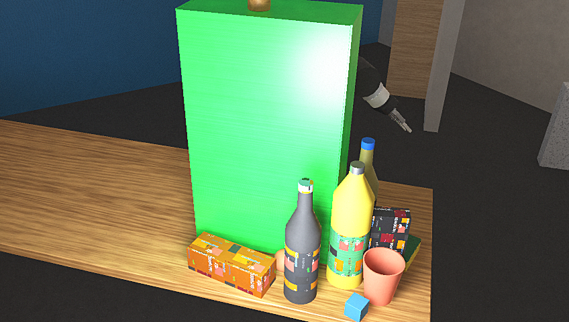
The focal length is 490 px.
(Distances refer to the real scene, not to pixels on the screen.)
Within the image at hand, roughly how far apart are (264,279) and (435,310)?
3.990ft

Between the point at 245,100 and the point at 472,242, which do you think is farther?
the point at 472,242

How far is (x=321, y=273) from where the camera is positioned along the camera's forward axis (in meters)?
1.163

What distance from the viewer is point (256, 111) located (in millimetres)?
1025

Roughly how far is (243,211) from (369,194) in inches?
12.70

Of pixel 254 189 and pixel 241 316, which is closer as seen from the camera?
pixel 254 189

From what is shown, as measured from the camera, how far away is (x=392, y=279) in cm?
102.4

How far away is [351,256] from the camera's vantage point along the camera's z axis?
3.503 feet

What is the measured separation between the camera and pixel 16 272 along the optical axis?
84.94 inches

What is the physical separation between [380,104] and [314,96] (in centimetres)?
55.9

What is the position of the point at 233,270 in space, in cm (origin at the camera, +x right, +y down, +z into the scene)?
(-11.5, 24.3, 108.9)

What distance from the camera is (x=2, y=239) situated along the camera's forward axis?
1240mm

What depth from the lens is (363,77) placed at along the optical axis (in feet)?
4.608

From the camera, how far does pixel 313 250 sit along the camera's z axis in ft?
3.298

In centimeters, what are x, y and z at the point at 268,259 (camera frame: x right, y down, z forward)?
(-3.7, 22.4, 110.5)

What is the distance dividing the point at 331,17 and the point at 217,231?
59.9cm

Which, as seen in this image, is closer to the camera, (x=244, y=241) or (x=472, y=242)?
(x=244, y=241)

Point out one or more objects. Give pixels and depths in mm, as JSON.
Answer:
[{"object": "block", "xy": [356, 307], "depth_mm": 1027}, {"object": "box", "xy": [232, 264], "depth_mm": 1089}, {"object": "bottle", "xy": [349, 229], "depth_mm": 1029}, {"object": "cup", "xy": [378, 283], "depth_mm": 1034}]
